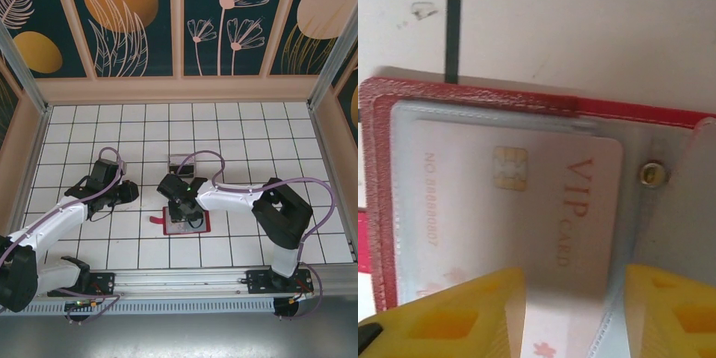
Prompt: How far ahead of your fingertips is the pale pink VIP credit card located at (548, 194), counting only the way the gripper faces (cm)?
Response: 1

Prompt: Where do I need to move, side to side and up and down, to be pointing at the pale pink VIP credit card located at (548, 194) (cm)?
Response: left by 1 and up by 2

